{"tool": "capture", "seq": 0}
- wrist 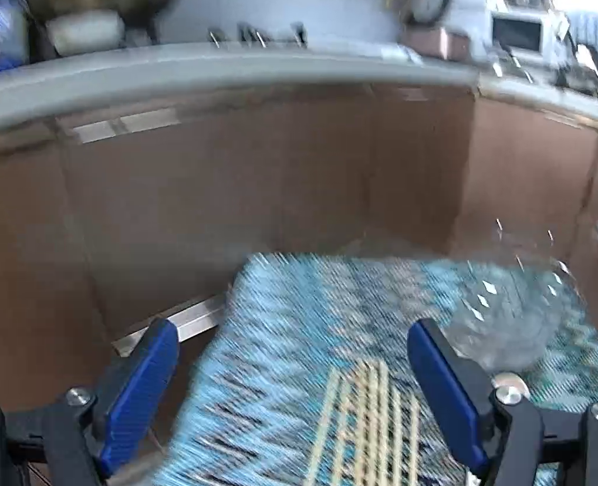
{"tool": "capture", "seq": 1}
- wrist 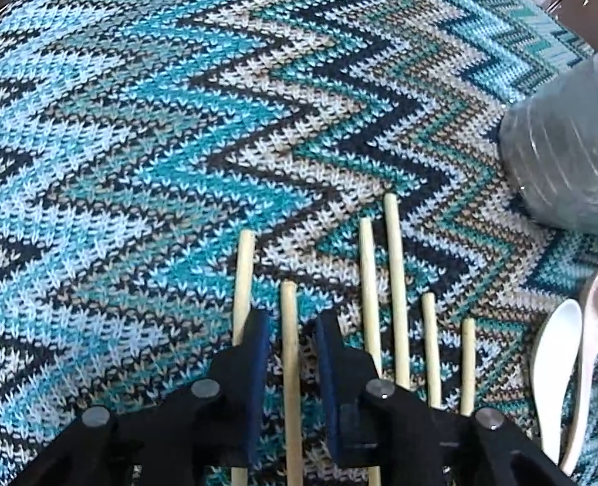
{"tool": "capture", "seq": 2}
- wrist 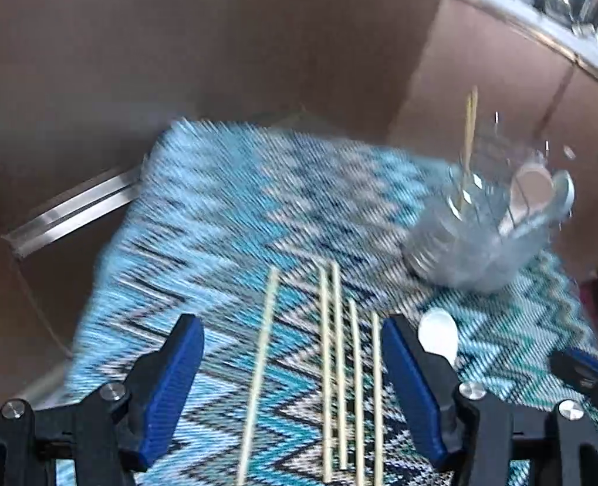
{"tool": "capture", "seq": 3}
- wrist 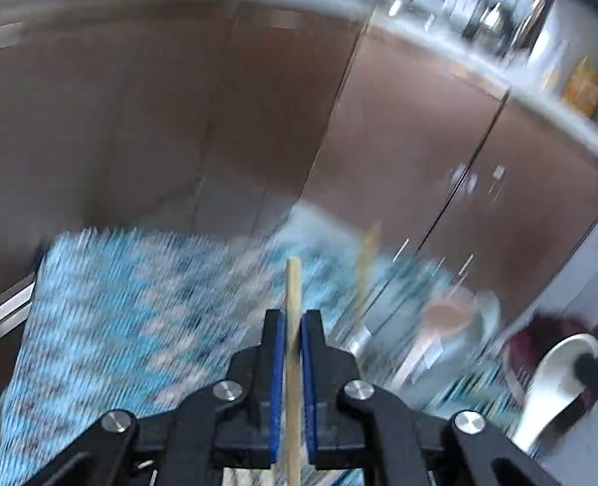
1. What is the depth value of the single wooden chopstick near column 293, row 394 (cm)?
Approx. 12.4 centimeters
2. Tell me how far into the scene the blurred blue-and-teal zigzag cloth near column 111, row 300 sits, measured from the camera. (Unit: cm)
Approx. 35.2 centimeters
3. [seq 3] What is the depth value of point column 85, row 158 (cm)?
Approx. 35.8 centimeters
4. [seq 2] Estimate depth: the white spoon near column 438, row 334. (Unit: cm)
Approx. 30.8 centimeters
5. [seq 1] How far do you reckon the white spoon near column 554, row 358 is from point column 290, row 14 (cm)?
Approx. 22.4 centimeters
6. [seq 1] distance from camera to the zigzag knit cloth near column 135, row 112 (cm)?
Approx. 12.8 centimeters
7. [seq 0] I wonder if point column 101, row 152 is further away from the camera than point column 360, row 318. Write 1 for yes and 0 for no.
0
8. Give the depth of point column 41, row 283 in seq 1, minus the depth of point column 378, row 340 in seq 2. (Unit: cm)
-19.7 centimeters
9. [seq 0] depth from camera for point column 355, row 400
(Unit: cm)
Approx. 37.1 centimeters
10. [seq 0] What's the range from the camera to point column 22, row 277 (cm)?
Approx. 33.4 centimeters
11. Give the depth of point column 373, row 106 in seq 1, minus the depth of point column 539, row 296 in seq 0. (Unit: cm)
-19.5 centimeters
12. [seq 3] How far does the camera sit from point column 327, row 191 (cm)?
Approx. 121.5 centimeters
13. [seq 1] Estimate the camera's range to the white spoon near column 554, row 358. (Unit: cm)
Approx. 14.4 centimeters
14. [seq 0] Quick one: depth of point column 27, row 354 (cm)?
Approx. 36.5 centimeters
